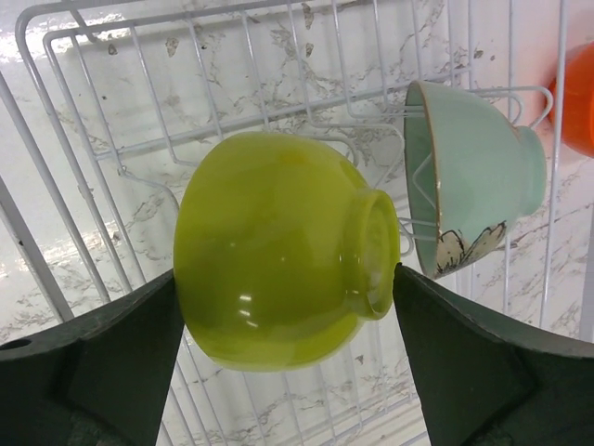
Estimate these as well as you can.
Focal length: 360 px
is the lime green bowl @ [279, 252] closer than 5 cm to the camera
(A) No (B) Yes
(A) No
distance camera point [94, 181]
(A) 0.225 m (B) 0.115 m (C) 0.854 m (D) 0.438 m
(A) 0.225 m
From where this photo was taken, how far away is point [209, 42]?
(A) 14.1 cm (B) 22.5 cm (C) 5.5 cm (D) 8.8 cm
(B) 22.5 cm
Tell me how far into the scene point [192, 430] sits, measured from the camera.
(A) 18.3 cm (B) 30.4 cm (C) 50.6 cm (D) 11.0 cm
(B) 30.4 cm
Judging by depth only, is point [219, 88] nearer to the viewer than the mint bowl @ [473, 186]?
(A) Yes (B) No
(B) No
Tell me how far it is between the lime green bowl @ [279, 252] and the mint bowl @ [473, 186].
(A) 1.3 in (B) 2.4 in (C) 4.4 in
(C) 4.4 in
